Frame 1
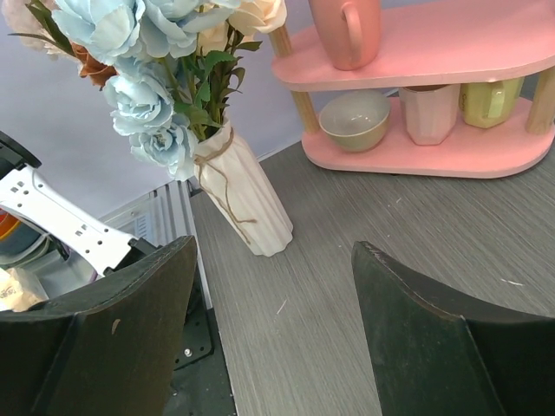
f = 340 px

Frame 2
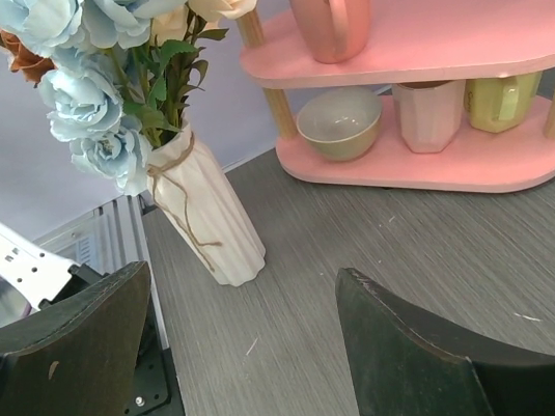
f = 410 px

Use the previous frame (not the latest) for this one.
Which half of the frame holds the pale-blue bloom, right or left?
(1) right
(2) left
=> (2)
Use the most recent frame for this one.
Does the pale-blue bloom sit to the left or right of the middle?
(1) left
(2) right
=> (1)
